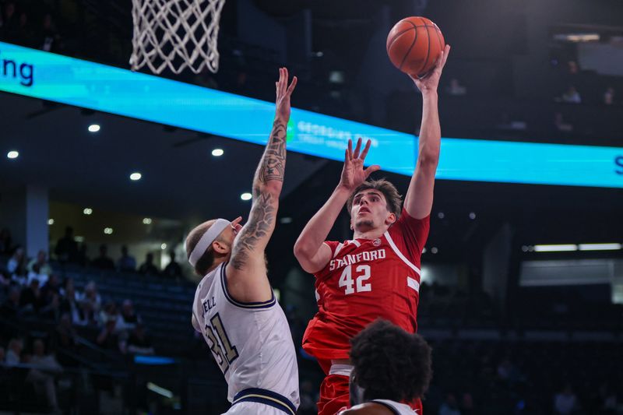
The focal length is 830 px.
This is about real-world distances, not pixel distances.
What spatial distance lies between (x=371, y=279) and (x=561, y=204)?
52.9 feet

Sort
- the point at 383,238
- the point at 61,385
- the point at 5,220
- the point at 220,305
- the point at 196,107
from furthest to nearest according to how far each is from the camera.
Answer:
the point at 5,220
the point at 196,107
the point at 61,385
the point at 383,238
the point at 220,305

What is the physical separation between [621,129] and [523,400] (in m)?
7.53

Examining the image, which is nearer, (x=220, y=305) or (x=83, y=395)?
(x=220, y=305)

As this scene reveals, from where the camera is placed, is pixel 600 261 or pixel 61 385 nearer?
pixel 61 385

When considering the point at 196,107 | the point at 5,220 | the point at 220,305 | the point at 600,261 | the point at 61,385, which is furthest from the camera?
the point at 600,261

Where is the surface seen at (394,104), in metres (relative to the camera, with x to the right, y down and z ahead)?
(1.77, -2.20, 17.83)

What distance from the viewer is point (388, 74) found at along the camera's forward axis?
20672 millimetres

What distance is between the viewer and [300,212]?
19719mm

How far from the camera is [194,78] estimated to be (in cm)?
1448

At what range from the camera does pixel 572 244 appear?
25.7 meters

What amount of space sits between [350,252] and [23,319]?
28.0ft

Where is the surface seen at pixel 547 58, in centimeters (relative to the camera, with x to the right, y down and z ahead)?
(610, -386, 2150)

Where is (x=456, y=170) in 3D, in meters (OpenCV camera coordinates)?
(3.10, -0.78, 17.77)

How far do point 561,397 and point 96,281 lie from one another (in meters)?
9.87

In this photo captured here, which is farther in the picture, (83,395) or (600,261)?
(600,261)

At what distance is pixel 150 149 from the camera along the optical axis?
16328 millimetres

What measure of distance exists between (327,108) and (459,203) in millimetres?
4781

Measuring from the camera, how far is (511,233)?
77.9 feet

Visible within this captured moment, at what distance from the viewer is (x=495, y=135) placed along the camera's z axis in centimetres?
1819

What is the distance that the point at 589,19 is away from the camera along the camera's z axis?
2267 centimetres

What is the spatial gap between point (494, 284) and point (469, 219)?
2184mm

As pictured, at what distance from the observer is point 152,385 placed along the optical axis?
1030cm
